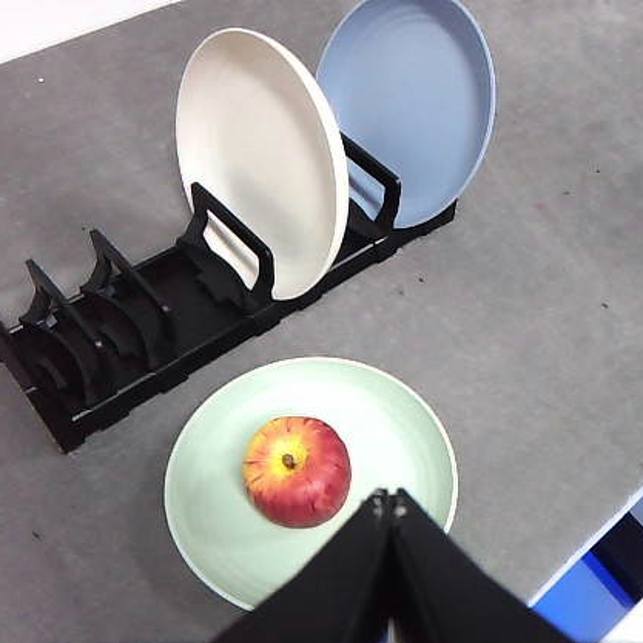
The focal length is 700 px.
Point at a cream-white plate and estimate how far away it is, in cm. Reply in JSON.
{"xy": [261, 162], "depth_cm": 56.5}
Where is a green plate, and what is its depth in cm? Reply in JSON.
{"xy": [378, 438], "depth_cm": 52.9}
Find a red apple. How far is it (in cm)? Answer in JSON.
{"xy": [296, 467], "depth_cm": 45.3}
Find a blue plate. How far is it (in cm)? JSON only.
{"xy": [409, 100], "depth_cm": 62.3}
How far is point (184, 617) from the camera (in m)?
0.45
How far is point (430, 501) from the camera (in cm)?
49.6
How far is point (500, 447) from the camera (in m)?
0.54
